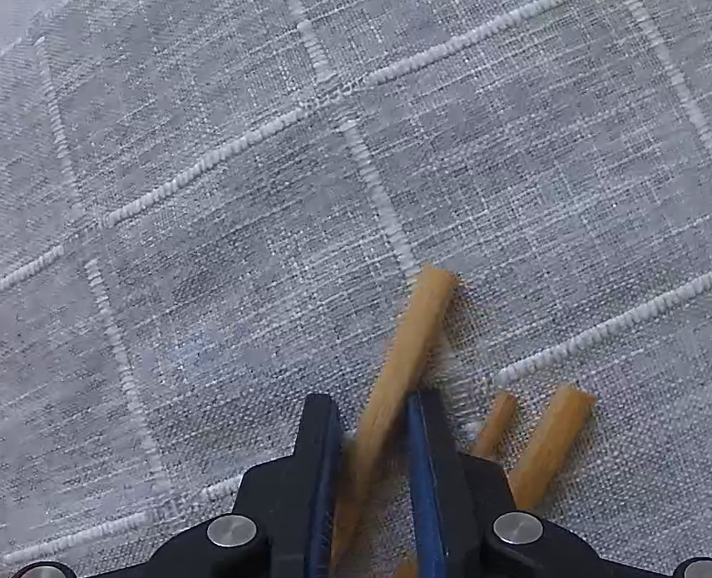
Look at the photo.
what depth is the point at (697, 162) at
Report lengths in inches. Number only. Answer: 4.2
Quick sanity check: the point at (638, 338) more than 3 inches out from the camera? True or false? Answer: True
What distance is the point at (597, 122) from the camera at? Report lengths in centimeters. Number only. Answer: 11.1
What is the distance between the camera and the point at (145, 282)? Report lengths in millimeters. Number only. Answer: 129
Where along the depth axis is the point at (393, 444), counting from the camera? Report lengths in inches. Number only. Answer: 4.5
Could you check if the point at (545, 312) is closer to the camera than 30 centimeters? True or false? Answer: True
